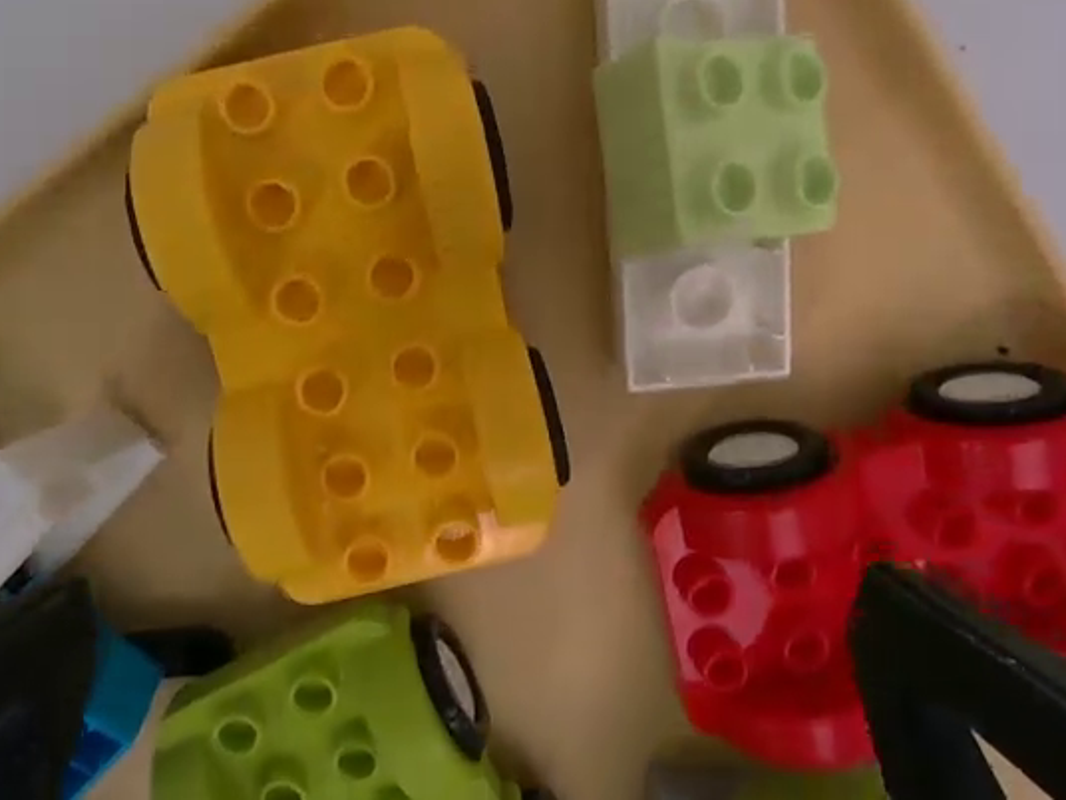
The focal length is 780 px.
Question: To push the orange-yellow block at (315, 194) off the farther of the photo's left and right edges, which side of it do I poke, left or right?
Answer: left

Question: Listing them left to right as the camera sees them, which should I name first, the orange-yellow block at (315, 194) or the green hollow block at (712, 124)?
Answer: the orange-yellow block

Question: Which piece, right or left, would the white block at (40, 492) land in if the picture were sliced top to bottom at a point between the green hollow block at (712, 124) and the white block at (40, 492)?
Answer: left

